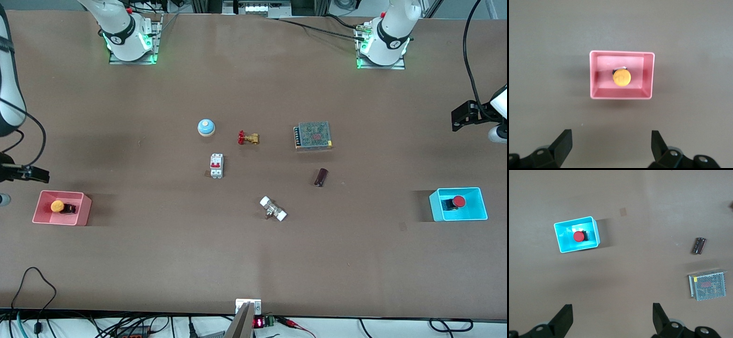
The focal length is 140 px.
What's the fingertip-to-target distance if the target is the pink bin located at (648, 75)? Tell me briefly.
Measured at the fingertips, my distance to the pink bin located at (648, 75) is 21 cm.
